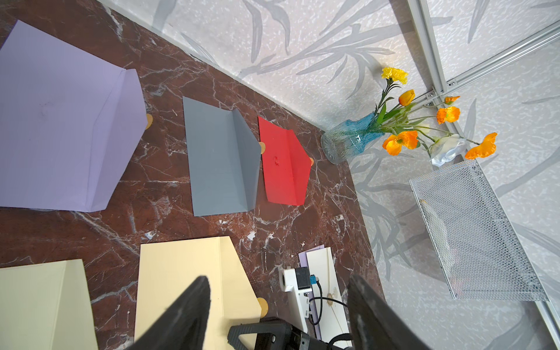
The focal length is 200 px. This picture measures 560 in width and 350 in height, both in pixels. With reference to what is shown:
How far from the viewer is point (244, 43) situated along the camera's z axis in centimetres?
47.4

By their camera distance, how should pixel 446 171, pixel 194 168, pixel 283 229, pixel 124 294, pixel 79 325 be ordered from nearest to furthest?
pixel 79 325 < pixel 124 294 < pixel 194 168 < pixel 283 229 < pixel 446 171

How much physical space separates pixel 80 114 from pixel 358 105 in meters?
0.784

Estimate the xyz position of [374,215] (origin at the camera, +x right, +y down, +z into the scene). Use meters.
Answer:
(0.413, 0.168, 0.845)

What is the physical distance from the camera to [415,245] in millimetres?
729

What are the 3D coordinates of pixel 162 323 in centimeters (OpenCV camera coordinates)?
(-3.9, 4.7, 6.6)

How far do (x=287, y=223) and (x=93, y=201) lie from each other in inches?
13.71

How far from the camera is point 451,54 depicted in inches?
23.87

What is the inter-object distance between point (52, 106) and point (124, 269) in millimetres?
207

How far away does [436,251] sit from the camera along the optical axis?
0.595m

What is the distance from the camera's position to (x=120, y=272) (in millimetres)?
237

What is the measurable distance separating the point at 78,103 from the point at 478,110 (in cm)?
102.9

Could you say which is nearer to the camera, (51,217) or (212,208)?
(51,217)

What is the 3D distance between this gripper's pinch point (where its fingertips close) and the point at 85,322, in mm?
249

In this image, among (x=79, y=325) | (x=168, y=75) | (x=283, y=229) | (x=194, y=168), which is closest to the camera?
(x=79, y=325)

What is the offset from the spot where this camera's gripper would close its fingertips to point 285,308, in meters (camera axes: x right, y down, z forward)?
(0.013, 0.197, 0.291)

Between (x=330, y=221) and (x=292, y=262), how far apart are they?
22.1cm

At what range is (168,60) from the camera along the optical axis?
0.385m

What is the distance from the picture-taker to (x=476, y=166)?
2.010 ft

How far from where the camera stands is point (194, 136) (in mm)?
370

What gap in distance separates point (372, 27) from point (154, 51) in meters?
0.505

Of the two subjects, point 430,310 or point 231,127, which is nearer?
point 231,127

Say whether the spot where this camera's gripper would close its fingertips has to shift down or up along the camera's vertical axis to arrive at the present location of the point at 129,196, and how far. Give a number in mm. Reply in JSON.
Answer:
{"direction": "up", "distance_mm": 22}

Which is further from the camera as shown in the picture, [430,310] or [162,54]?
[430,310]

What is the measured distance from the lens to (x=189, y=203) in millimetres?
323

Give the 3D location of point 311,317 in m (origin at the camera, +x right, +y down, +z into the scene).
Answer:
(0.069, 0.280, 0.408)

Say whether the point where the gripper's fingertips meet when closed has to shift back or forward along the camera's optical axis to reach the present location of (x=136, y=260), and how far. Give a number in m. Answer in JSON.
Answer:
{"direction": "forward", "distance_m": 0.156}
